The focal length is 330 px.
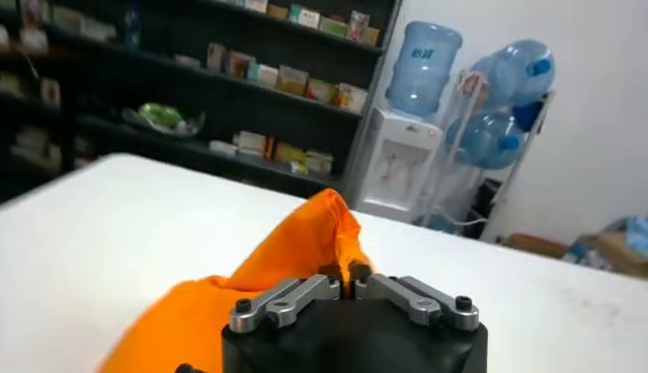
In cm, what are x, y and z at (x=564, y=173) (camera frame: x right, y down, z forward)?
(144.3, -8.5, 199.2)

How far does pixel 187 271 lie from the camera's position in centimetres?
38.0

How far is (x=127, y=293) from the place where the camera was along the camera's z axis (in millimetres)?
331

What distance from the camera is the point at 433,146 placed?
5.131ft

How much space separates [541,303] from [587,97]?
183.9 centimetres

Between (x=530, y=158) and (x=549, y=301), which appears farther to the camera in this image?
(x=530, y=158)

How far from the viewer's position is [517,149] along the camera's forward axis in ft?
4.80

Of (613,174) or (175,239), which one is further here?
(613,174)

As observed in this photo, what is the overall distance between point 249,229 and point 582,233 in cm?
244.9

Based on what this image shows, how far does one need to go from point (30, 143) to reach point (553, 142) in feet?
9.59

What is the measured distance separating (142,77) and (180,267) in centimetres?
175.4

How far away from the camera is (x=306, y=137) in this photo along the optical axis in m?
1.90

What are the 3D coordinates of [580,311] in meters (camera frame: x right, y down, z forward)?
(0.408, 0.198, 0.527)

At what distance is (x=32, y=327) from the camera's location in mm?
275

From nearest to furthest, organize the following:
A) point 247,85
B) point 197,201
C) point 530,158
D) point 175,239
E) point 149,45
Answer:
point 175,239 → point 197,201 → point 247,85 → point 149,45 → point 530,158

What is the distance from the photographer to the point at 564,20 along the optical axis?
1664 millimetres

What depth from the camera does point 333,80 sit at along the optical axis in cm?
181.3
